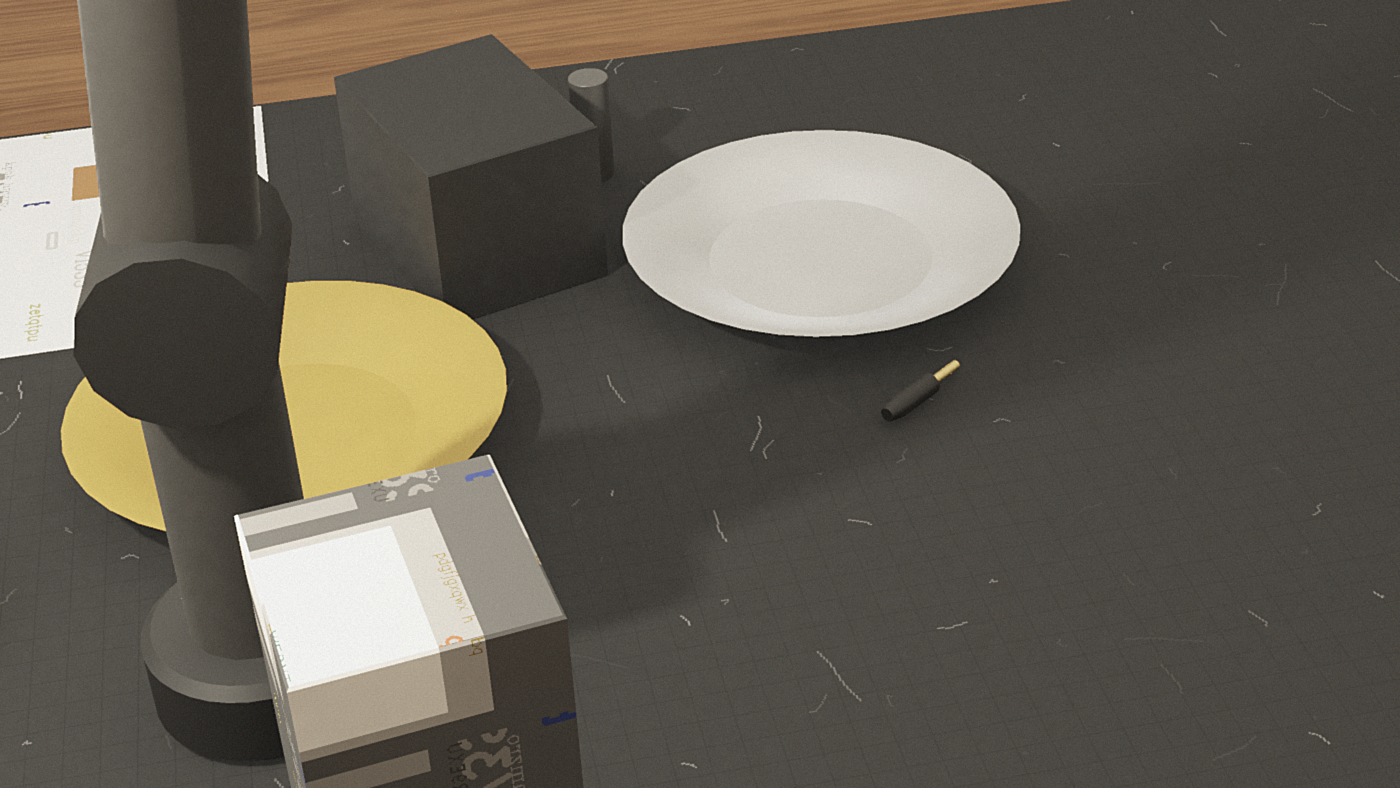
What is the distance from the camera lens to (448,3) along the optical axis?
269.8 centimetres

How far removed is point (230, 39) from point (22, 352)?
38.9 cm

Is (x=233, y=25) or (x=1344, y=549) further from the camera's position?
(x=1344, y=549)

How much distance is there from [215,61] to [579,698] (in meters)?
0.269

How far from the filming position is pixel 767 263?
3.245 feet

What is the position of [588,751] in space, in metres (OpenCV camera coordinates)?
(-0.038, 0.123, 0.744)

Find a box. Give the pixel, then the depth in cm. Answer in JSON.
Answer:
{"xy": [473, 176], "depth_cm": 92.9}

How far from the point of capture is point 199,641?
741mm

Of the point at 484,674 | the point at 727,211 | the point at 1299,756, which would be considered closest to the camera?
the point at 484,674

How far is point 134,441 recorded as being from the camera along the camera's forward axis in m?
0.886

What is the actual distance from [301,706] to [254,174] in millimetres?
200

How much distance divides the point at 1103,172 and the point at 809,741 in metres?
0.415

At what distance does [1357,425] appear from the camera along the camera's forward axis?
878 millimetres

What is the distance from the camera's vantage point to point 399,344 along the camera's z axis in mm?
934

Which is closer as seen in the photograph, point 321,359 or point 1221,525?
point 1221,525

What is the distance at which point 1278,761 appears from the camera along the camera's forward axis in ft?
2.386

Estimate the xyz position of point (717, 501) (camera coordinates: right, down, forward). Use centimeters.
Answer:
(0.7, 4.2, 85.4)

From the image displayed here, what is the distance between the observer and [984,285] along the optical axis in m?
0.937
